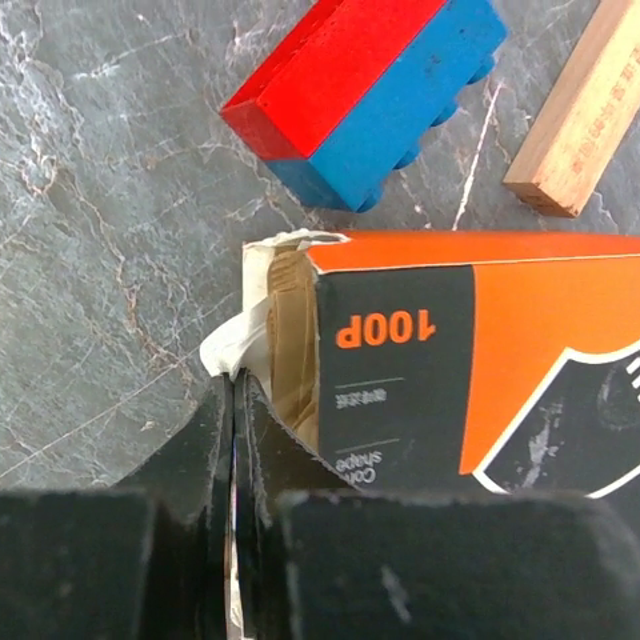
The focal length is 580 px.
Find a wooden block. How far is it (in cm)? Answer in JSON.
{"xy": [596, 107], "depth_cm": 18.6}
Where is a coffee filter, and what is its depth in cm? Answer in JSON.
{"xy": [239, 340], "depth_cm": 14.8}
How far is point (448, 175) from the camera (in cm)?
19.1
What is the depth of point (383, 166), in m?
0.147
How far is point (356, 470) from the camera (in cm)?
13.5
